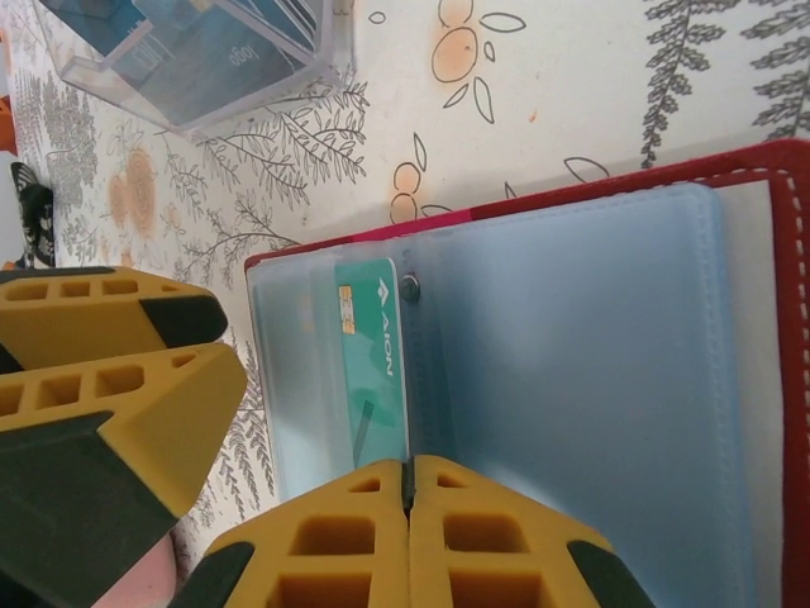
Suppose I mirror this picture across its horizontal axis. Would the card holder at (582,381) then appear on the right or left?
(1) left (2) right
(2) right

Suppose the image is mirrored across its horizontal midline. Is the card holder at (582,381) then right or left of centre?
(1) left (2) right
(2) right

